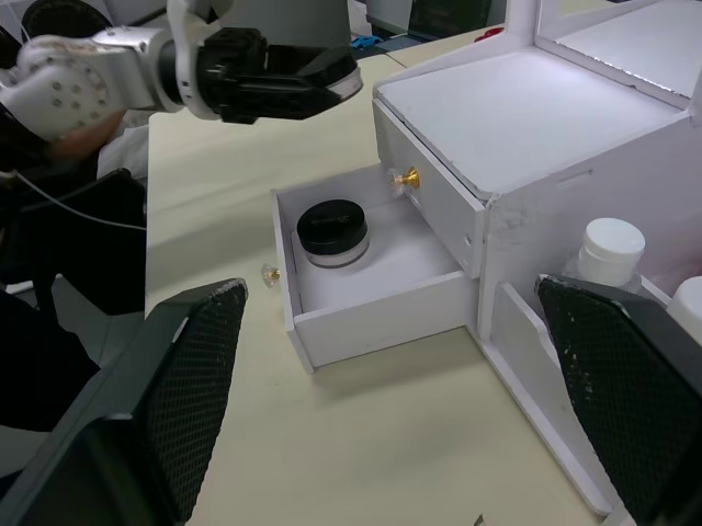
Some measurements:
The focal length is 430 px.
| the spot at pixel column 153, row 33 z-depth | 30.6 cm |
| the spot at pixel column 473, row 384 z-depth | 26.2 cm |
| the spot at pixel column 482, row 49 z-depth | 32.1 cm |
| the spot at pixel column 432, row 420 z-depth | 24.9 cm |
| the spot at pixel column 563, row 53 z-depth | 28.9 cm |
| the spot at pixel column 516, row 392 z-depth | 24.1 cm |
